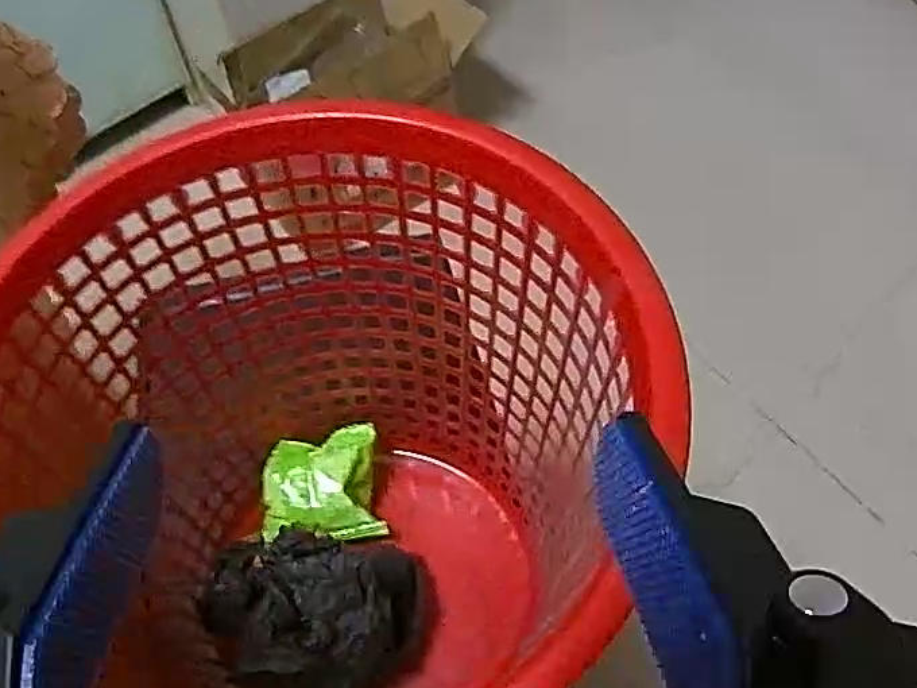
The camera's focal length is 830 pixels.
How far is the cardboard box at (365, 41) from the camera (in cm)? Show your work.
Real size ≈ 28.0 cm
Edge pixels: (250, 38), (470, 44)
Size in pixels = √((470 - 250)² + (44 - 38)²) = 220 px
Depth = focal length × real size / size in pixels = 830 × 28.0 / 220 = 105.6 cm
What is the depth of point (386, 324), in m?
0.32
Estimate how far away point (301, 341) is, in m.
0.32
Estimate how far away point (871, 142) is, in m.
1.09
